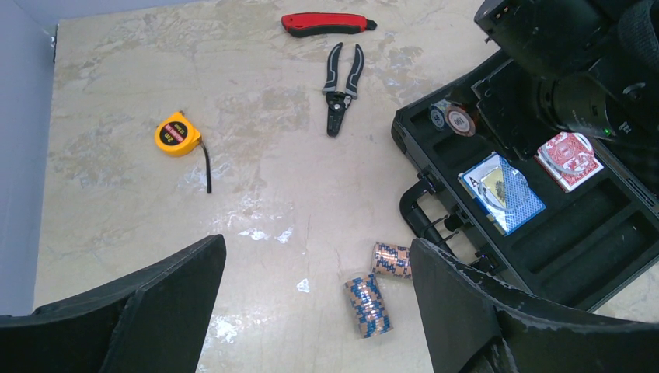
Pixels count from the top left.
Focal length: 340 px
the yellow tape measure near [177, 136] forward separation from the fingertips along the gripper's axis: 12in.
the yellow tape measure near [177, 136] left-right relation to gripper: Left.
